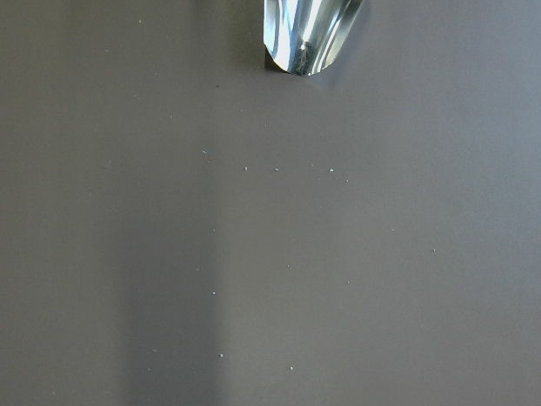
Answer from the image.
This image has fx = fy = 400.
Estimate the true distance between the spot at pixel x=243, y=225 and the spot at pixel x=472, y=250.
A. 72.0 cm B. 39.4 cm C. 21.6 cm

C

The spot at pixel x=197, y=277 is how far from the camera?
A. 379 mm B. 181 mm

A

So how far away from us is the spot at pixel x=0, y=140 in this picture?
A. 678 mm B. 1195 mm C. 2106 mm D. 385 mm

D

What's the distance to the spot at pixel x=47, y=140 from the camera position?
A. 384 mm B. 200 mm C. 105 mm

A

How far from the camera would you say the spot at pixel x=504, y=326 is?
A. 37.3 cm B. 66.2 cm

A

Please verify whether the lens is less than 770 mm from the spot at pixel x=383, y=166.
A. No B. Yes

B

